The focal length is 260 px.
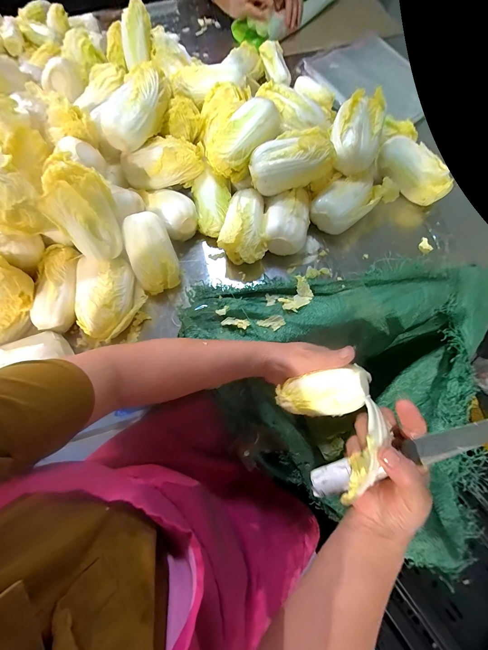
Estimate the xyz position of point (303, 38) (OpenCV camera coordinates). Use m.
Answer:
(0.162, -0.773, 0.703)

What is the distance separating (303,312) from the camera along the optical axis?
1.318ft

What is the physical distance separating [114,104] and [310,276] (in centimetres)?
39.6

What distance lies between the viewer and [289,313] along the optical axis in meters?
0.404

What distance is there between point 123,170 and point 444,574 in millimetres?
753

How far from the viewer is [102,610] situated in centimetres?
17.6

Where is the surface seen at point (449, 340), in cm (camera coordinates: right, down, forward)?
(31.2, 2.4, 39.7)

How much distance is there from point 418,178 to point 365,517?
1.684ft

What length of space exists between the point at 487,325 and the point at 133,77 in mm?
652

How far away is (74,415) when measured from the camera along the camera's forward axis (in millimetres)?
250

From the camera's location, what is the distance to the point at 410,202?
489 mm

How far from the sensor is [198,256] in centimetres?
47.0

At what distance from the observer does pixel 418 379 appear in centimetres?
46.7

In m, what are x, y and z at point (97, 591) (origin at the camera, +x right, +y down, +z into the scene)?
(-0.102, 0.185, 0.181)

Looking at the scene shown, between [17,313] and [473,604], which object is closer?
[17,313]

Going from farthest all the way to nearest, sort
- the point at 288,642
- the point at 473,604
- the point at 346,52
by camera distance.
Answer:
the point at 346,52
the point at 473,604
the point at 288,642

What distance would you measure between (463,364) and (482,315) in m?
0.084

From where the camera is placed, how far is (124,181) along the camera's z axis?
0.463 metres

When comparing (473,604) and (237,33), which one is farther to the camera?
(237,33)

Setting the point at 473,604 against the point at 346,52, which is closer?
the point at 473,604

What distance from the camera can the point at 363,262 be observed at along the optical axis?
457 millimetres

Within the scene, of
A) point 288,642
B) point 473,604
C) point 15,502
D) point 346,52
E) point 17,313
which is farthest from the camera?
point 346,52

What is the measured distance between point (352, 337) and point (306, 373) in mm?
149
